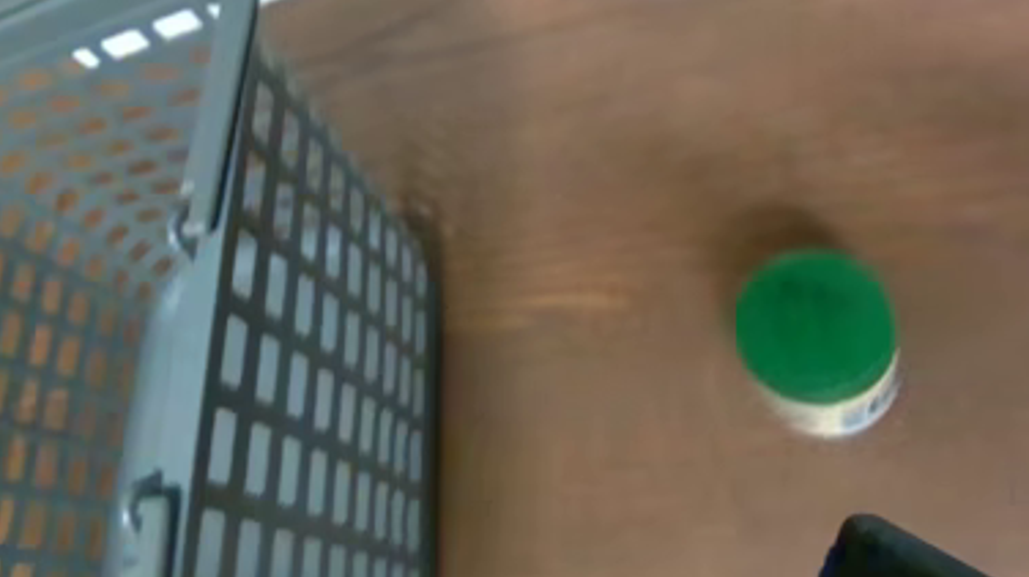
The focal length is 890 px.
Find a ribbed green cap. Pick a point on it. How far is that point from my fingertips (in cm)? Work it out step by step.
Where the fingertips would meet: at (385, 565), depth ≈ 9.5 cm
Ribbed green cap: at (814, 307), depth ≈ 38.8 cm
Ahead = object depth - fingertip depth = 38.8 - 9.5 = 29.3 cm
Right of the fingertips ≈ 18.5 cm
Down from the fingertips ≈ -0.9 cm
Distance = sqrt(ahead^2 + right^2 + down^2) = sqrt(29.3^2 + 18.5^2 + (-0.9)^2) = 34.7 cm
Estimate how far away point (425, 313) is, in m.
0.53
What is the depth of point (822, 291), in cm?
39.0
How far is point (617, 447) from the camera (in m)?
0.49
